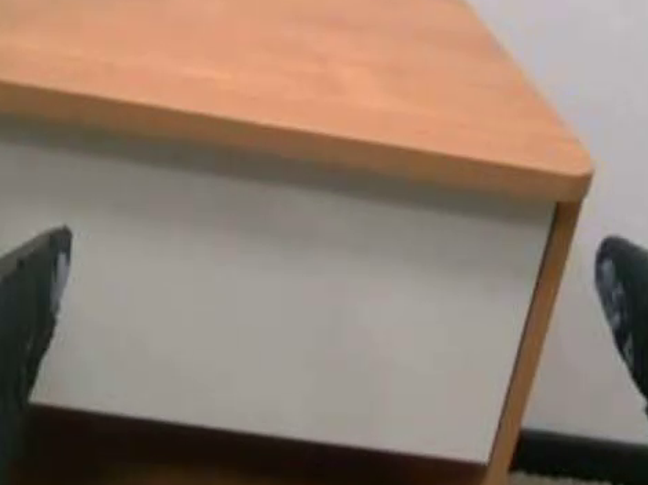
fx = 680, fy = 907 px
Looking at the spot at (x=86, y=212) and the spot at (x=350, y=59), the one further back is the spot at (x=350, y=59).
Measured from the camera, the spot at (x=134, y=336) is 38.5 cm away.
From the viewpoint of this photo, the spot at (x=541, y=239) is 37.6 cm away.
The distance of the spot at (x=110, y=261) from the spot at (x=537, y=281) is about 23.9 cm.
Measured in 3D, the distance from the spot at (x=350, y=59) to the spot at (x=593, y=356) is 51.4 cm.
